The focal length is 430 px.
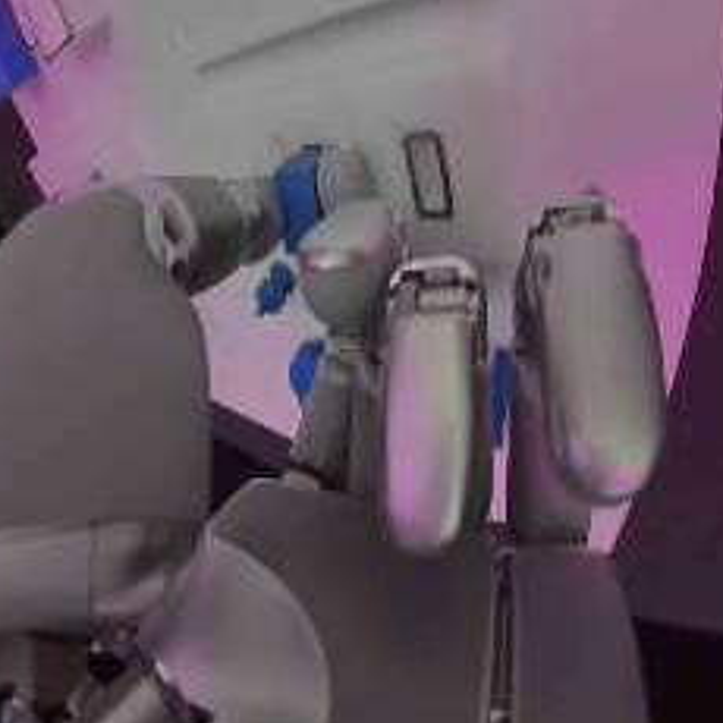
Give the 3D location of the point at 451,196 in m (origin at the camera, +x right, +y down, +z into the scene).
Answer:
(0.026, -0.036, 0.115)

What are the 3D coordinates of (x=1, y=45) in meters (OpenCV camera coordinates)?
(-0.196, -0.132, 0.145)

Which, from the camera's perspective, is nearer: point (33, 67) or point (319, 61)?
point (319, 61)

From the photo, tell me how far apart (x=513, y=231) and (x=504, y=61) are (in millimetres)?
38

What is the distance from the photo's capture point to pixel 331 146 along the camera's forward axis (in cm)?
11.8

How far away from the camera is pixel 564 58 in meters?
0.08

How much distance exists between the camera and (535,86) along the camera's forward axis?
8.9 centimetres

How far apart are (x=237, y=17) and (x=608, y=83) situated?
0.334 feet

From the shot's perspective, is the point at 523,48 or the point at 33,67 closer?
the point at 523,48

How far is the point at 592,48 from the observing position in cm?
7.8

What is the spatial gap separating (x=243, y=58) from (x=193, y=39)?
1.9 cm

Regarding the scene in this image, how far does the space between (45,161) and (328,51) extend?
25.9 cm

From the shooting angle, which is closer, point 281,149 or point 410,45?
point 410,45

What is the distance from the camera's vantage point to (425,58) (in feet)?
0.31

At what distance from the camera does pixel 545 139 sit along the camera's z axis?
96mm

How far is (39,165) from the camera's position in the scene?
9.30 inches

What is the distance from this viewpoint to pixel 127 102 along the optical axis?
0.16 metres

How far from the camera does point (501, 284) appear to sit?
5.14 inches

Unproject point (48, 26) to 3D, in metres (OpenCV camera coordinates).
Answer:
(-0.130, -0.109, 0.119)

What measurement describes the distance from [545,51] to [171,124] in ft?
0.48

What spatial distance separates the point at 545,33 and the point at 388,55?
4.0 cm
